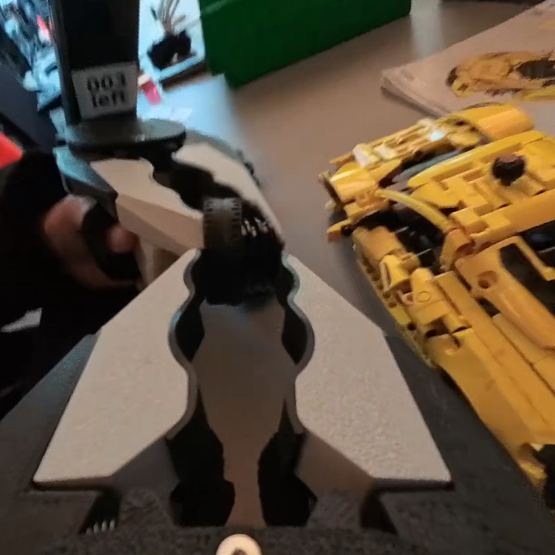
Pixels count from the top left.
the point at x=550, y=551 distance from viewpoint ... 2 inches.
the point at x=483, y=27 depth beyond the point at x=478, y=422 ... 15 inches.
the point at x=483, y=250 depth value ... 7 inches.
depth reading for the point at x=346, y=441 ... 3 inches.
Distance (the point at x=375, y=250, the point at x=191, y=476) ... 6 inches.
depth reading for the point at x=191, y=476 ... 8 inches.
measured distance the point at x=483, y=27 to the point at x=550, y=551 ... 21 inches.
